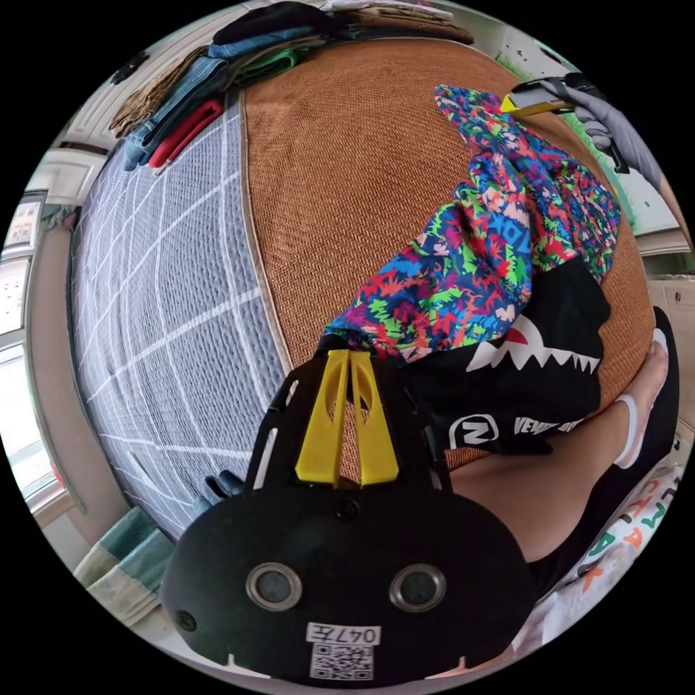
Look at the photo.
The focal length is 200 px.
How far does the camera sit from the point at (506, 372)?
Approximately 25.9 cm
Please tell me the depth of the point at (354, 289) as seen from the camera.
Approximately 31.1 cm
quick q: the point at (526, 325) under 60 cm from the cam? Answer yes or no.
Yes
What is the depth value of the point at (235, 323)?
Approximately 35.6 cm
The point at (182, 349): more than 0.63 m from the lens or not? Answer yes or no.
No
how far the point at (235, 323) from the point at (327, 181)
Approximately 31.7 cm
